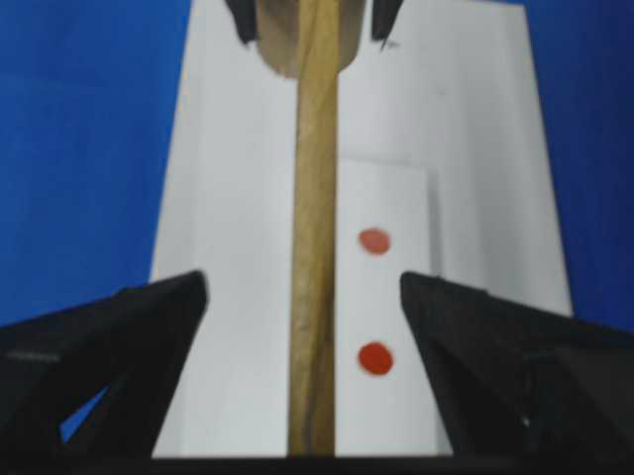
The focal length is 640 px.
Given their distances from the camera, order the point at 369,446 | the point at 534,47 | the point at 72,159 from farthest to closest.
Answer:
the point at 534,47 > the point at 72,159 > the point at 369,446

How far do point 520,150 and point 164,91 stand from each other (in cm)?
21.1

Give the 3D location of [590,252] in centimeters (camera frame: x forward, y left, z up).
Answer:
(35.6, -15.4, -0.3)

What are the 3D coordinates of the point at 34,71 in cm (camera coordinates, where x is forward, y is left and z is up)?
(36.9, 16.0, 10.1)

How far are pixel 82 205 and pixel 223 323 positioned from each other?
0.099 metres

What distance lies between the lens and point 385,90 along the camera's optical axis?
1.276 feet

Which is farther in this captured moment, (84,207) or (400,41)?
(400,41)

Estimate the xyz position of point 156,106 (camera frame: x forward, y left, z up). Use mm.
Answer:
(368, 90, 80)

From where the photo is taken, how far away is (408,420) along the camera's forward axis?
0.965 feet

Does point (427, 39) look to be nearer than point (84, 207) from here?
No

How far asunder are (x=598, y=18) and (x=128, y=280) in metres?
0.355

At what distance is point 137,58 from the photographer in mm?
381

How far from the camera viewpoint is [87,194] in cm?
33.9

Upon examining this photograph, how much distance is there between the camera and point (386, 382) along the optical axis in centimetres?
30.0

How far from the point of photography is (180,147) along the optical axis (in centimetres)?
35.6

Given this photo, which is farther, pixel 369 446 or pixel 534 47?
pixel 534 47

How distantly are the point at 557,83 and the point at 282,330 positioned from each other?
0.789ft

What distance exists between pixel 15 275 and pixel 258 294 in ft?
0.390

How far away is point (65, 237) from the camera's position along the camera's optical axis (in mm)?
327

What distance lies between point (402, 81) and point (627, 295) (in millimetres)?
178

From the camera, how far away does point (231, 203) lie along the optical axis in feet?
1.131

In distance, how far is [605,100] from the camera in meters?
0.406

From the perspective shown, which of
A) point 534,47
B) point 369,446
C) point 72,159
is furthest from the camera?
point 534,47
